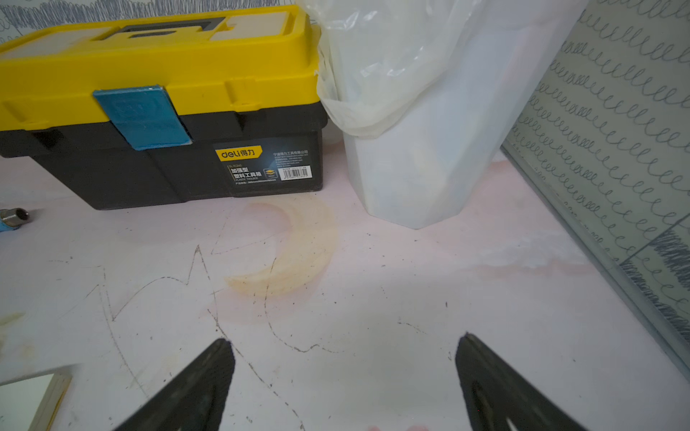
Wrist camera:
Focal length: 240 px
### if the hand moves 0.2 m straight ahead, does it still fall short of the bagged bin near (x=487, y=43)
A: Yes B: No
B

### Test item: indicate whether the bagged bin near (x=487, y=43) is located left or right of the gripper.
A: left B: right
B

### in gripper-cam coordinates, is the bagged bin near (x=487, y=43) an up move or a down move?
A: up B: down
A

